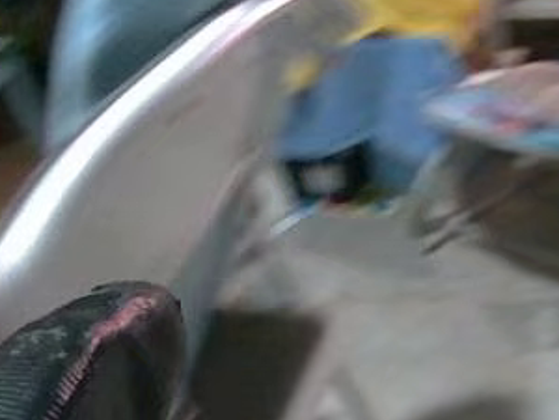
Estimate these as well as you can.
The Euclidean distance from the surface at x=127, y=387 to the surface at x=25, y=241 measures 11.1in.
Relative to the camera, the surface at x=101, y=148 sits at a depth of 15.5in.
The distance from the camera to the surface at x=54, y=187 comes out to 14.5in.
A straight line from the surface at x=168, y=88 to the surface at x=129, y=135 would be 1.7in long.
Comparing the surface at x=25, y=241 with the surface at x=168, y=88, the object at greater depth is the surface at x=168, y=88.
